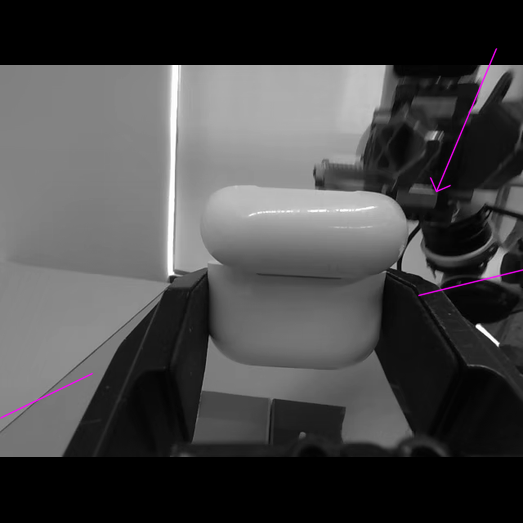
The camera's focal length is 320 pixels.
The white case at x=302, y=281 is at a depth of 9 cm.
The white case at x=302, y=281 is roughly 5 cm across.
